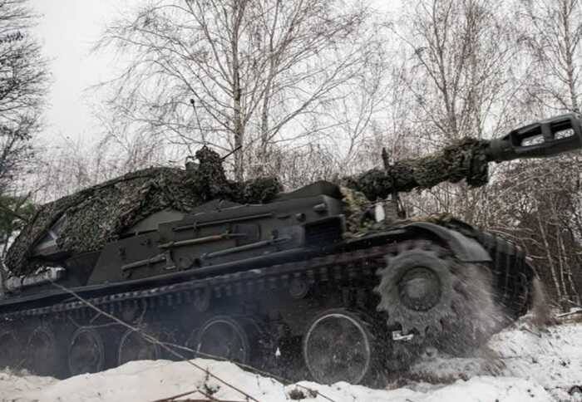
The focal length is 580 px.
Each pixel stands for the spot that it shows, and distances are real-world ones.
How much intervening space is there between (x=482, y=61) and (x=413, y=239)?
10.5 metres

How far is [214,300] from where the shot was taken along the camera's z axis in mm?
7703

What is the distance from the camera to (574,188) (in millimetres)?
16594

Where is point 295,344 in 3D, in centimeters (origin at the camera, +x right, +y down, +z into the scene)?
(6, 180, 728)

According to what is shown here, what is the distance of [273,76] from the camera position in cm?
1495

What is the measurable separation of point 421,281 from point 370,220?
54.0 inches

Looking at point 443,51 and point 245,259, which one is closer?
point 245,259

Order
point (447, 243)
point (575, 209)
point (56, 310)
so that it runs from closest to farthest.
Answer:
point (447, 243)
point (56, 310)
point (575, 209)

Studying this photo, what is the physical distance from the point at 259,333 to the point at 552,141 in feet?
13.4

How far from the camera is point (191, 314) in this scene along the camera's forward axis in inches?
314

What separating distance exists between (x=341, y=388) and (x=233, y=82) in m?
10.5

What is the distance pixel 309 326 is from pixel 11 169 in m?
18.1

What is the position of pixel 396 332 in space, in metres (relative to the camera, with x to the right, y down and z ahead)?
(1.09, 1.37, 6.03)

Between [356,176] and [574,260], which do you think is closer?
[356,176]

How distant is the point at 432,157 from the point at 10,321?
27.1 ft

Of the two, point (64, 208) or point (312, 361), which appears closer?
point (312, 361)

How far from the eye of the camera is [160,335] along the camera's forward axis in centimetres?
820

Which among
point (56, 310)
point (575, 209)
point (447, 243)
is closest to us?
point (447, 243)

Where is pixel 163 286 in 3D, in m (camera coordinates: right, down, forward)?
(-1.74, 1.16, 7.91)

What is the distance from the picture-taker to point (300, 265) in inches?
261

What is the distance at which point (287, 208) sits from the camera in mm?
7199

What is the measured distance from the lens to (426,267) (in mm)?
5699

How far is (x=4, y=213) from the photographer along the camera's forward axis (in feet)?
79.8
